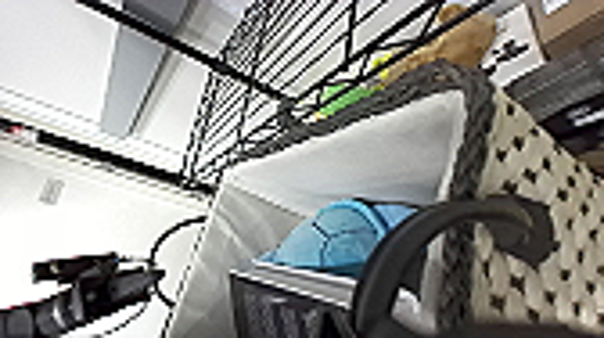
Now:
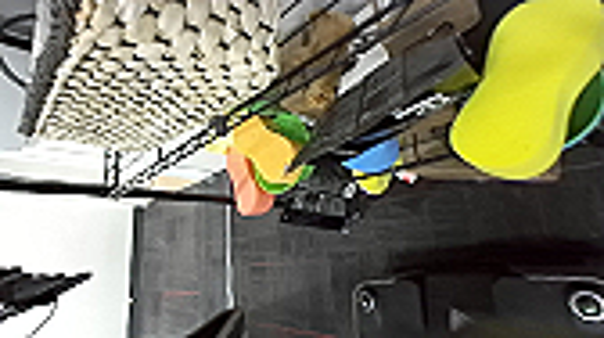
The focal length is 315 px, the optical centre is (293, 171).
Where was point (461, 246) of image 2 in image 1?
out of view
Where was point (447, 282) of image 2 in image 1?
out of view
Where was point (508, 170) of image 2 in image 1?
out of view
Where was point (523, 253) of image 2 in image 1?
out of view
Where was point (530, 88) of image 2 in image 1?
out of view
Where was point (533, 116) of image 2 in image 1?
out of view
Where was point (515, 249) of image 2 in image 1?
out of view
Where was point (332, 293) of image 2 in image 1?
out of view
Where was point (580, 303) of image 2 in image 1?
out of view
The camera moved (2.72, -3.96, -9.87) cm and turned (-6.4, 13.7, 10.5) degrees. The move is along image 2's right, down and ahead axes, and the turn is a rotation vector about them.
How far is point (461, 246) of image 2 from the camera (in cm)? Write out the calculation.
Match in image 1: out of view, so can't triangulate
Depth by eye ~ 106.7 cm
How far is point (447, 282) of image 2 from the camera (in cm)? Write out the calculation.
Match in image 1: out of view, so can't triangulate
Depth by eye ~ 87.6 cm
